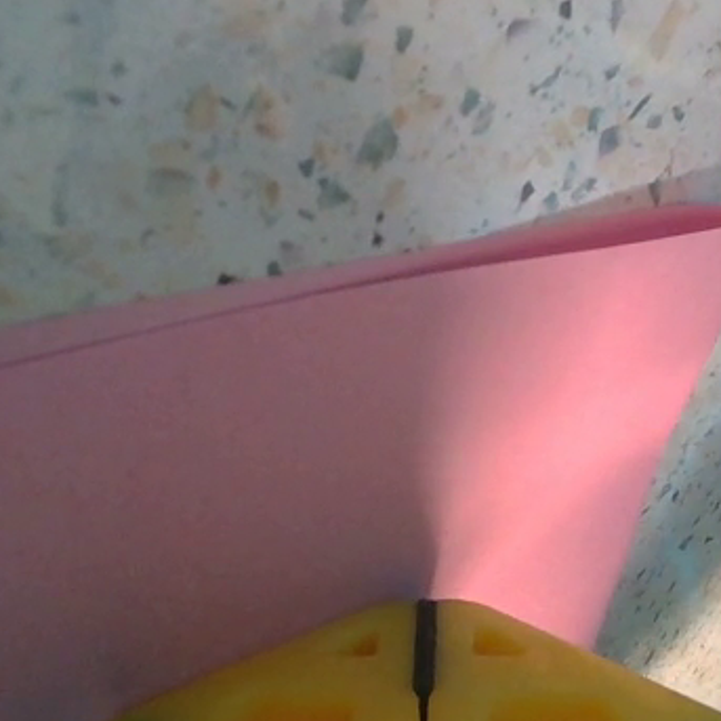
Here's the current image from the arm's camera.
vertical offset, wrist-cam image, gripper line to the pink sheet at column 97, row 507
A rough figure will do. 4 cm up.
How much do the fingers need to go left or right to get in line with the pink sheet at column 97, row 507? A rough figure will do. That's 2 cm to the left.
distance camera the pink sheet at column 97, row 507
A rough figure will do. About 6 cm from the camera.
